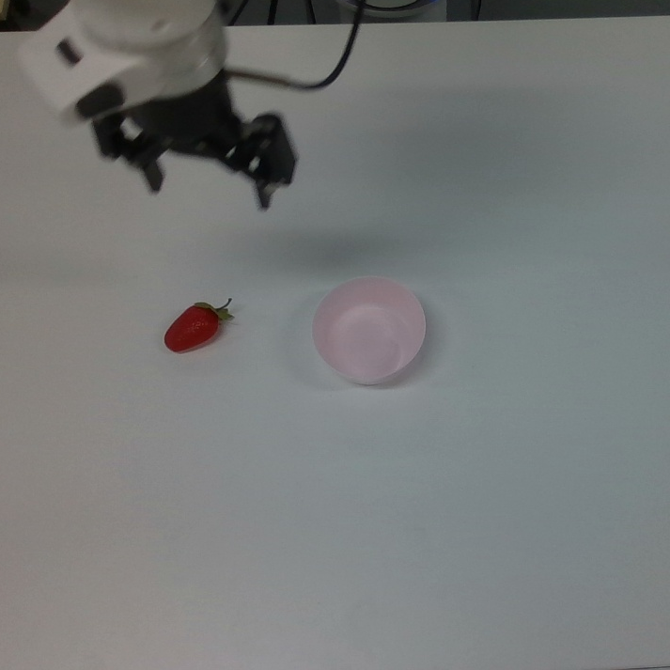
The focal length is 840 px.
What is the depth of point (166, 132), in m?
0.590
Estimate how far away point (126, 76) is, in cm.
51.8
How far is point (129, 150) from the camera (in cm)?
67.0
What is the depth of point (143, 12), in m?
0.487
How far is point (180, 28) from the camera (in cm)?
50.6
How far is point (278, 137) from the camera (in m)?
0.638
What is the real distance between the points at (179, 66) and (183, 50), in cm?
1.2
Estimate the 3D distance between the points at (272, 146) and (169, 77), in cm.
11.0
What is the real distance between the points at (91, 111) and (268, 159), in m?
0.146
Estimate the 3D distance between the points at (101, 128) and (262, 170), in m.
0.122
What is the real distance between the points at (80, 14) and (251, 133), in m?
0.154
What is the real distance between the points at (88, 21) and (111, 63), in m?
0.026
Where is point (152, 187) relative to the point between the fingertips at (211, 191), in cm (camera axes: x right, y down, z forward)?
-4.6, -0.1, -1.4
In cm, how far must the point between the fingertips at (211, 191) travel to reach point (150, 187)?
4.9
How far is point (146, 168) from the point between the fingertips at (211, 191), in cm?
5.8
